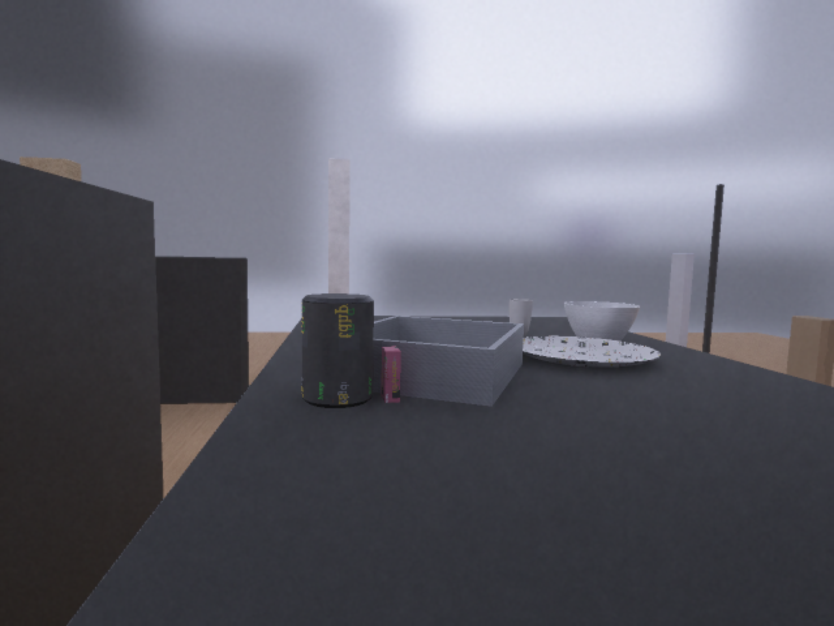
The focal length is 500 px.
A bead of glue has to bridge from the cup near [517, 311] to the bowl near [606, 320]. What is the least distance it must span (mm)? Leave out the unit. 65
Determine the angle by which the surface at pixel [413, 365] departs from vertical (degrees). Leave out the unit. 0
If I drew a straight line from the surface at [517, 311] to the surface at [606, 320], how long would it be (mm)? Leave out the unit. 176
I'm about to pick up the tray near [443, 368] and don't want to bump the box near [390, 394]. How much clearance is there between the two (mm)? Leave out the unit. 5
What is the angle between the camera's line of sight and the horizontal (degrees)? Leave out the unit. 6
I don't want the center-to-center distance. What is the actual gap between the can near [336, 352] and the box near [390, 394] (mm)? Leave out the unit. 10
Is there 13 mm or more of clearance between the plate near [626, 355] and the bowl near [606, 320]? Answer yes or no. Yes.
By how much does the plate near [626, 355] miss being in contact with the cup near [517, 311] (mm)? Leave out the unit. 113
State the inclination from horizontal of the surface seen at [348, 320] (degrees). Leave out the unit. 90
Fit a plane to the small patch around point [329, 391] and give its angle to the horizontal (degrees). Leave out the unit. 90
